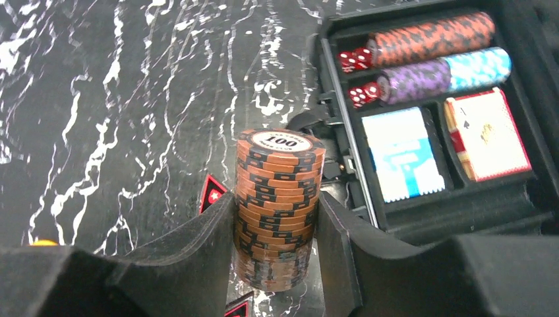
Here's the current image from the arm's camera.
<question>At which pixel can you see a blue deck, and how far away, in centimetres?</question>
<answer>(402, 155), 29.6 cm</answer>
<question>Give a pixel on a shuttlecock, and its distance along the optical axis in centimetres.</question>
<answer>No shuttlecock in this image</answer>
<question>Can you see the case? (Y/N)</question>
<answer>Y</answer>
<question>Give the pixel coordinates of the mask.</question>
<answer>Not in this picture</answer>
